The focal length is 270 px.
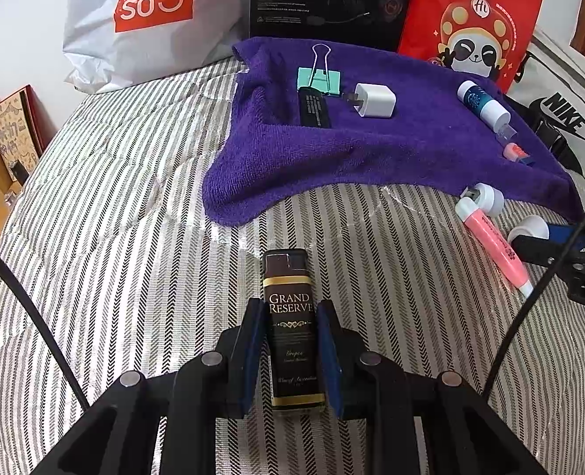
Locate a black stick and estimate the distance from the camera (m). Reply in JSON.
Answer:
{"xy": [315, 107], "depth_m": 0.199}

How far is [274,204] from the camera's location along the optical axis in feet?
0.533

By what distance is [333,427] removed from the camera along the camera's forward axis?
0.317ft

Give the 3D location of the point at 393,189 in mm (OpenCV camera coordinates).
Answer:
(70, -33, 177)

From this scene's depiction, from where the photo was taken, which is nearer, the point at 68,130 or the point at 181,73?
the point at 68,130

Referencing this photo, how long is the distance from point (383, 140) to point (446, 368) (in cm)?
13.3

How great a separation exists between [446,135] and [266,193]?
0.194 metres

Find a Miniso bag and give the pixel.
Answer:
[149,8]

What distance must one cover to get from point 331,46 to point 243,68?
0.107 metres

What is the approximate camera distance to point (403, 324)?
12.6 centimetres

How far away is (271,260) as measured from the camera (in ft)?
0.425

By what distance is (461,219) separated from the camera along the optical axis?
16.7 cm

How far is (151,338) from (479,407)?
135 mm

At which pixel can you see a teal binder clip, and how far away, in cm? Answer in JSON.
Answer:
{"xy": [319, 79], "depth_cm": 22.8}

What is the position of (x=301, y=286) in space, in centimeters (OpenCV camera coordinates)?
(0.4, 2.3, 12.3)

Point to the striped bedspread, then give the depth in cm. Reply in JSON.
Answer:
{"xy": [118, 219], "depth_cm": 14.9}

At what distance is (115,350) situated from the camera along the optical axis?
105 millimetres

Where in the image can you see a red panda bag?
[470,12]

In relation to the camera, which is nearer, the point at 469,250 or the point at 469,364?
the point at 469,364

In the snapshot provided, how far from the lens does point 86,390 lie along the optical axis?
9.0cm

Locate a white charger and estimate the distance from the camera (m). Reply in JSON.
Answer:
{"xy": [375, 101], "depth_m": 0.201}

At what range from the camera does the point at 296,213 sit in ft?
0.524

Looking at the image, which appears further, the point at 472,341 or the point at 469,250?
the point at 469,250
